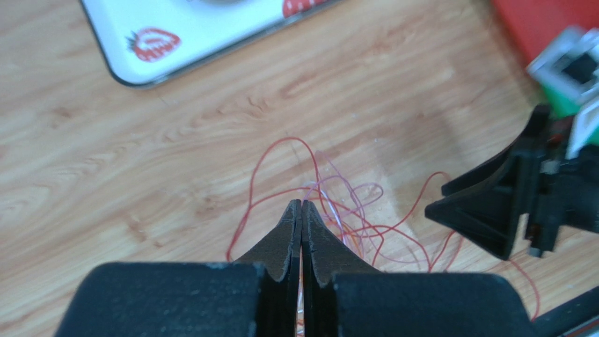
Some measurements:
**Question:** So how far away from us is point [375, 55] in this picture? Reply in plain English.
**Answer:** Relative to the camera, point [375, 55] sits at a depth of 15.1 in.

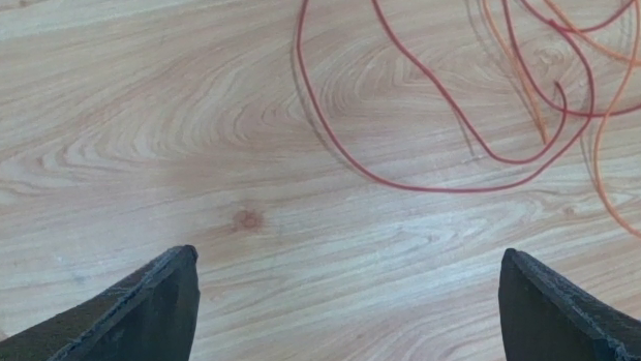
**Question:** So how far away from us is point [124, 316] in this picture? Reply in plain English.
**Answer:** Relative to the camera, point [124, 316] sits at a depth of 4.0 in.

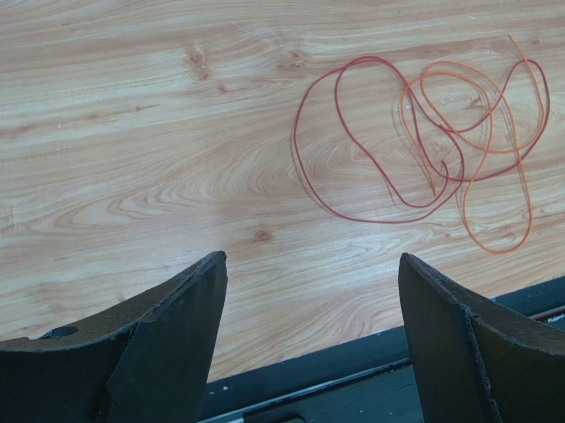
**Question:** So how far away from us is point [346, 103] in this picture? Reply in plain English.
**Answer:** Relative to the camera, point [346, 103] sits at a depth of 14.7 in.

